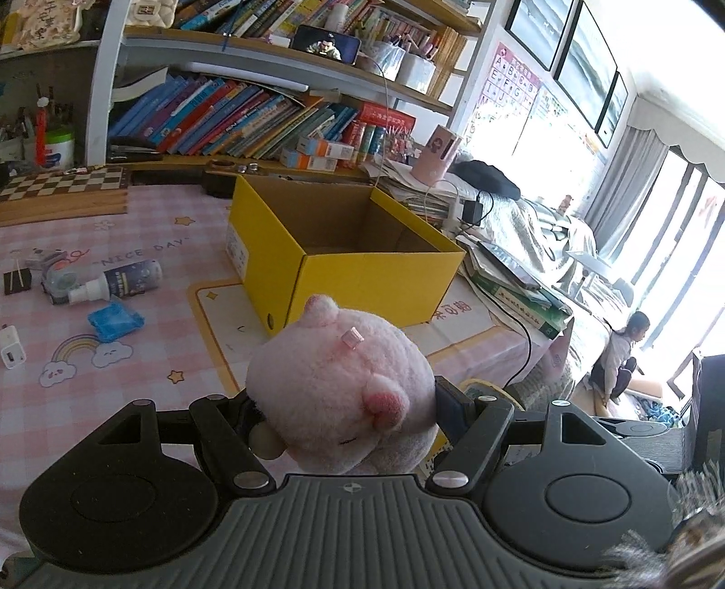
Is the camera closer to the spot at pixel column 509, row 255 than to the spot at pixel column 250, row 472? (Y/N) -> N
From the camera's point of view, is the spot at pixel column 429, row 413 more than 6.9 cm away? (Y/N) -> Y
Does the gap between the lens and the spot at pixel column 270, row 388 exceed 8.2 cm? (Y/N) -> Y
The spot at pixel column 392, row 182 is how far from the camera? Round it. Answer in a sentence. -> Looking through the camera, the spot at pixel column 392, row 182 is about 84 cm away.
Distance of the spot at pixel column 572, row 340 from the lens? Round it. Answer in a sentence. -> In this image, the depth of the spot at pixel column 572, row 340 is roughly 139 cm.
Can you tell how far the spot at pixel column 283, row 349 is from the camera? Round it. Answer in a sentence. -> The photo places the spot at pixel column 283, row 349 at a depth of 11 cm.
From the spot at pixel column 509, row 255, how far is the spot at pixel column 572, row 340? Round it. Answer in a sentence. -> A string stretched from the spot at pixel column 509, row 255 to the spot at pixel column 572, row 340 would measure 105 cm.
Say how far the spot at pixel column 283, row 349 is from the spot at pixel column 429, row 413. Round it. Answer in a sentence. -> The estimated distance from the spot at pixel column 429, row 413 to the spot at pixel column 283, row 349 is 6 cm.
